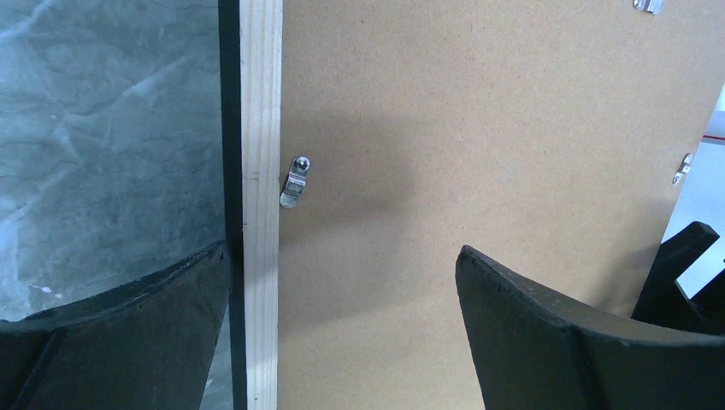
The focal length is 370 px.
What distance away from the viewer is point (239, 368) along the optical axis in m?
0.17

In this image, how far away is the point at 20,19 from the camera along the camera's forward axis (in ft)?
0.33

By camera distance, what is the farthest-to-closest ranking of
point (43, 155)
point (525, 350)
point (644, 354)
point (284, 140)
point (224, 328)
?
point (224, 328)
point (284, 140)
point (43, 155)
point (525, 350)
point (644, 354)

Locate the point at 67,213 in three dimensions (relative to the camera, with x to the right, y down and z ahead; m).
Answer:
(-0.097, 0.002, 0.121)

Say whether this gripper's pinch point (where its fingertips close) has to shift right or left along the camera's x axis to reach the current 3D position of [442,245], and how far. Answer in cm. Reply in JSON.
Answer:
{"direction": "right", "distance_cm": 5.3}

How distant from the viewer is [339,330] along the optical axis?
196 mm

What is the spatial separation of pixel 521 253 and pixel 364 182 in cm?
14.2

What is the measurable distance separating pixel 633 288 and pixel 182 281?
0.38m

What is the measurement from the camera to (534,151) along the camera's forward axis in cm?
22.5

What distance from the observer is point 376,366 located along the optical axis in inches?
8.69

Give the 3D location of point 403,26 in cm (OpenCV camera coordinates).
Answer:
(1.8, -7.8, 15.7)

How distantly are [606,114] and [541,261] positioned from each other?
11.2 cm

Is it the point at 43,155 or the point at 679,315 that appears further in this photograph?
the point at 679,315

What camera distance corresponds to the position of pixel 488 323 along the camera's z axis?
0.11 metres

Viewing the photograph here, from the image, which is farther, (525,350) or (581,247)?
(581,247)

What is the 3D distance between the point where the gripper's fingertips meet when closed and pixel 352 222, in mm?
30

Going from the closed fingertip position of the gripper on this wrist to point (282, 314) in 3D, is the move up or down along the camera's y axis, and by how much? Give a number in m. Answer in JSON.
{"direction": "down", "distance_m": 0.033}

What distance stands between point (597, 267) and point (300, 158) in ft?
0.95

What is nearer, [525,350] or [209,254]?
[525,350]

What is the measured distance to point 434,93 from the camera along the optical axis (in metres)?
0.18

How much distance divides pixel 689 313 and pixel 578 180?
14.9 cm

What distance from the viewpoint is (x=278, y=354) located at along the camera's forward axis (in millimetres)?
181

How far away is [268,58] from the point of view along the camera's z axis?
126 millimetres

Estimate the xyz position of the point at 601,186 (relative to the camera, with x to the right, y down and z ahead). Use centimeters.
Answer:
(18.2, -1.6, 27.7)

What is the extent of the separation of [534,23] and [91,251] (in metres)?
0.23

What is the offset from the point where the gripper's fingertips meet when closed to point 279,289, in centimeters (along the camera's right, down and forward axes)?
(-3.2, 2.0, 1.9)

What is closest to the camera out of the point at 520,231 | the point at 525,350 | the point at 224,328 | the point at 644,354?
the point at 644,354
